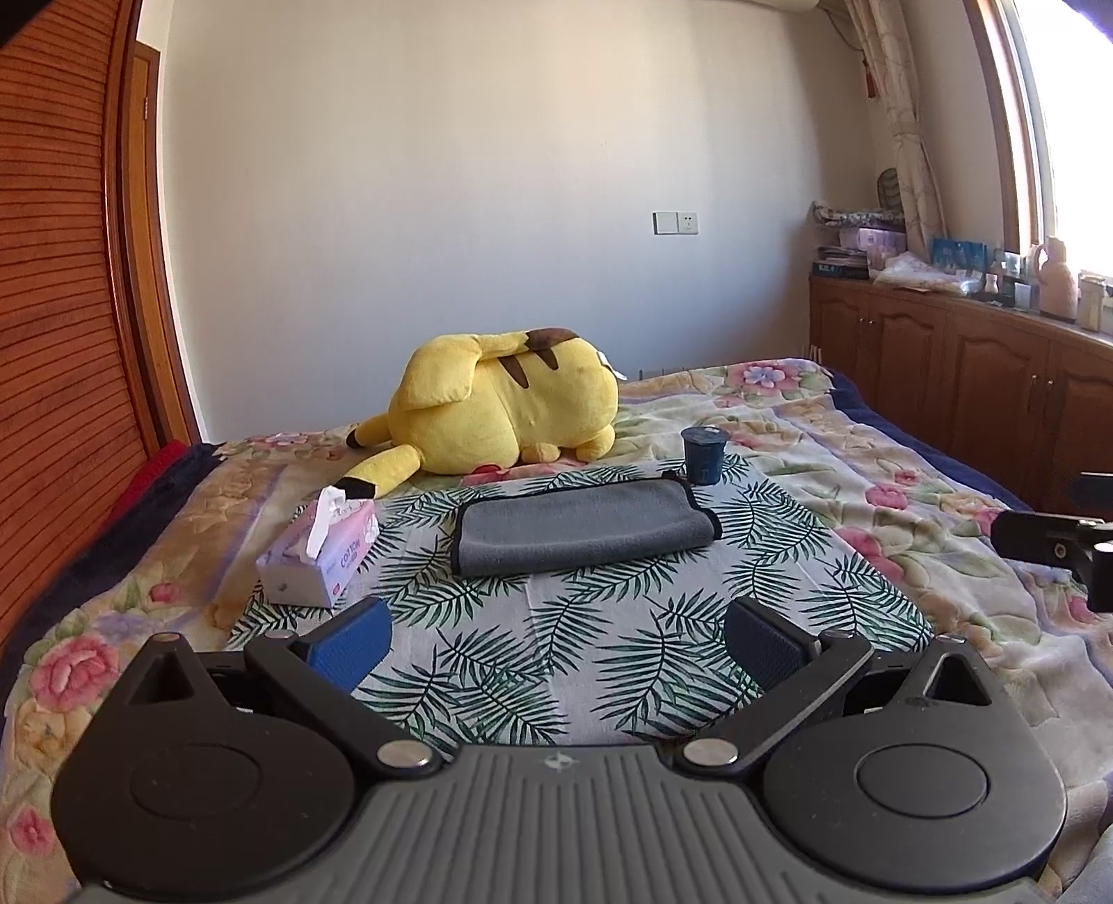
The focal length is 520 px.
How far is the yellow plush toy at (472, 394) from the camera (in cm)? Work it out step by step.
True size ≈ 21.6 cm
Edge pixels: (463, 334), (485, 467)
Size in pixels = √((485 - 463)² + (467 - 334)²) = 135 px
Depth = focal length · true size / size in pixels = 520 · 21.6 / 135 = 83.2 cm
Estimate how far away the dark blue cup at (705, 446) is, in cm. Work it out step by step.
True size ≈ 8.0 cm
Edge pixels: (703, 426), (709, 485)
Size in pixels = √((709 - 703)² + (485 - 426)²) = 59 px
Depth = focal length · true size / size in pixels = 520 · 8.0 / 59 = 70.5 cm
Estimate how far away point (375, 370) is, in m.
1.721
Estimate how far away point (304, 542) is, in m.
0.467
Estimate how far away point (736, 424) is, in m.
0.906
